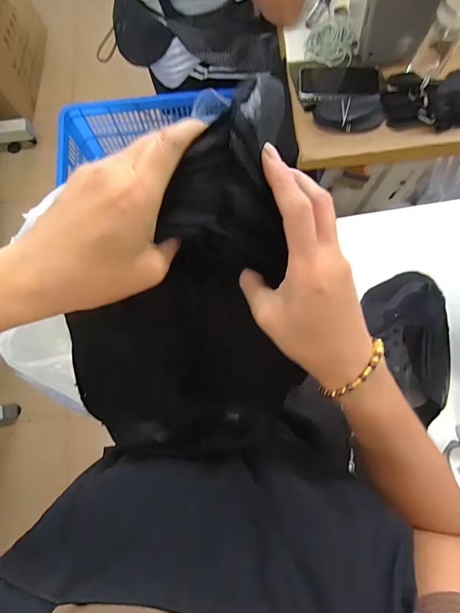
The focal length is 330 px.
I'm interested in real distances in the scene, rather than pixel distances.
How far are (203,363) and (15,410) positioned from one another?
4.134ft

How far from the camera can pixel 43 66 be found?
1.522m

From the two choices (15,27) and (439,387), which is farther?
(15,27)

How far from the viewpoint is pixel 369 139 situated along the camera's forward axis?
659 millimetres

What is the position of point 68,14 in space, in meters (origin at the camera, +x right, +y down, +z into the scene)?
(-0.805, -1.459, 1.634)

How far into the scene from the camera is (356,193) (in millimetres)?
1022

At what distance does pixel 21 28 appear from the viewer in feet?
4.492

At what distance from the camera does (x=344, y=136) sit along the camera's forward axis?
66.1 cm

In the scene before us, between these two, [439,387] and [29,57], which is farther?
[29,57]

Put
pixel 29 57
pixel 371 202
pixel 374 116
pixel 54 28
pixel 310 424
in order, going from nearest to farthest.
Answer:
pixel 310 424 → pixel 374 116 → pixel 371 202 → pixel 29 57 → pixel 54 28

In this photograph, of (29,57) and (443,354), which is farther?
(29,57)

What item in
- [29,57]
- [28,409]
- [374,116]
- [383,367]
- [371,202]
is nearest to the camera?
[383,367]

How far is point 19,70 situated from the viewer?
1382 mm

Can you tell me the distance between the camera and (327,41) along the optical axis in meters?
0.691

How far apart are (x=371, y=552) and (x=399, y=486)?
6.7cm

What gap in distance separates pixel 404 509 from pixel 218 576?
16.5cm

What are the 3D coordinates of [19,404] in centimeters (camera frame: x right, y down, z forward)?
(-80.4, 37.6, 125.1)

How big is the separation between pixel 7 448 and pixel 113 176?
1.419 metres

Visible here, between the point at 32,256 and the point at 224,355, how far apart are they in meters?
0.182

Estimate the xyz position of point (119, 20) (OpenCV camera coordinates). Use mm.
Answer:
(-288, -747, 854)

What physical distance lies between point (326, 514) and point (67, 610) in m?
0.167

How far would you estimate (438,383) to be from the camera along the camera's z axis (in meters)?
0.512

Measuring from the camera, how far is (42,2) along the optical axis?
1578 millimetres
